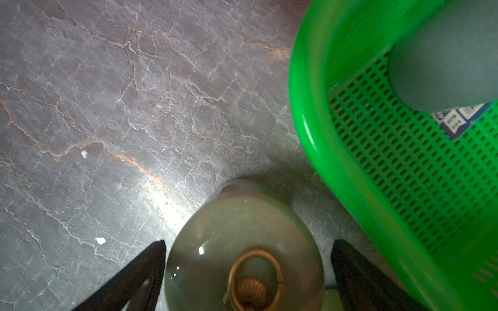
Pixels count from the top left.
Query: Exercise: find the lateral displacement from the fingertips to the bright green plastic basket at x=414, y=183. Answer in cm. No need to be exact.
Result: 16 centimeters to the right
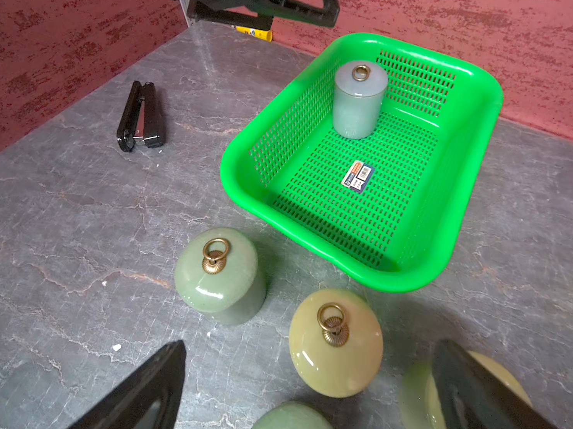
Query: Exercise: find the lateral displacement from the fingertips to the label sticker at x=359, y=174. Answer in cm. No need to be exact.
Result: 8 centimeters to the right
